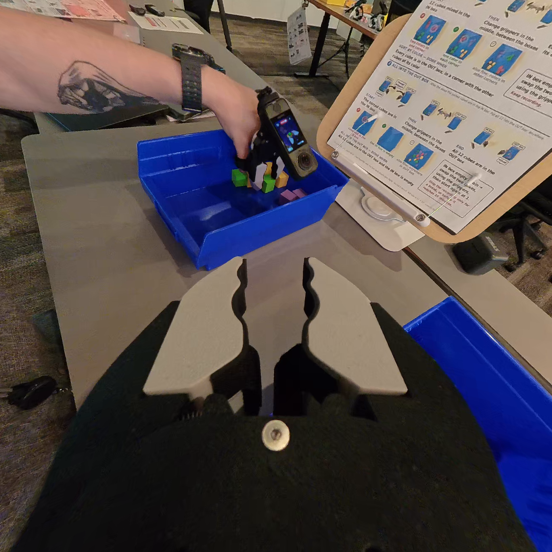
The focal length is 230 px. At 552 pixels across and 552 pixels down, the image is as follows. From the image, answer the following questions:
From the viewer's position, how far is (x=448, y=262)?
0.501 metres

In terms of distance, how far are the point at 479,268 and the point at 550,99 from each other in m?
0.278

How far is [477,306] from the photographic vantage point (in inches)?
17.59

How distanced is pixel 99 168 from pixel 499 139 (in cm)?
67.3

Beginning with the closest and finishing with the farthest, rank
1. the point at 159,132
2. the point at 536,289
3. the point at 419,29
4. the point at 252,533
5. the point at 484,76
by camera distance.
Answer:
the point at 252,533 < the point at 484,76 < the point at 419,29 < the point at 159,132 < the point at 536,289

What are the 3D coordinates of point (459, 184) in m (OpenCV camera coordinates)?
(0.284, -0.142, 0.358)

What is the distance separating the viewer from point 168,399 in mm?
60

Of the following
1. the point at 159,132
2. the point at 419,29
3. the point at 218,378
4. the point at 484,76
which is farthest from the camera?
the point at 159,132

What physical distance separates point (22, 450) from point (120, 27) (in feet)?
4.202

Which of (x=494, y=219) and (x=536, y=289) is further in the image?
(x=536, y=289)

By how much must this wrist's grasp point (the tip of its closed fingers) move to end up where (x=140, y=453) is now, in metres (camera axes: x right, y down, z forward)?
(-0.027, 0.044, -0.098)

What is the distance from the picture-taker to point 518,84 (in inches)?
12.44

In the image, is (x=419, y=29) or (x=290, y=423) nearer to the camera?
(x=290, y=423)

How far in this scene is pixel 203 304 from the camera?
3.62 inches

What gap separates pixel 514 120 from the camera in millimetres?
320

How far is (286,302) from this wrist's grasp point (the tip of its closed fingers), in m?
0.233

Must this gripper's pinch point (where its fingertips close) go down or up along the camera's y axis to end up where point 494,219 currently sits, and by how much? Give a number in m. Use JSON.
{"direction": "up", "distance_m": 0.076}

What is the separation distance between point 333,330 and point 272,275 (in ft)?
1.033

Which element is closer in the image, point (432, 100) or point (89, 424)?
point (89, 424)

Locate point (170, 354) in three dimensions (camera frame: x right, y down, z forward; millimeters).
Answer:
(-33, 24, 72)

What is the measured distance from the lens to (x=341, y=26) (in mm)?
4842

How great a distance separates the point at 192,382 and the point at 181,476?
2.3 centimetres

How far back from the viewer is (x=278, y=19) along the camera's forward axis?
428.9cm

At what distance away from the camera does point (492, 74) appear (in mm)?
327

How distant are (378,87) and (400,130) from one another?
3.41 inches

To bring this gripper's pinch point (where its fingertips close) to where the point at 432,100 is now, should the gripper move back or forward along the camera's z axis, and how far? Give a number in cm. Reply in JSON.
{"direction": "forward", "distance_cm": 21.9}

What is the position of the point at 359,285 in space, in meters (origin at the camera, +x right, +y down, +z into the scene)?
(0.152, 0.016, 0.419)
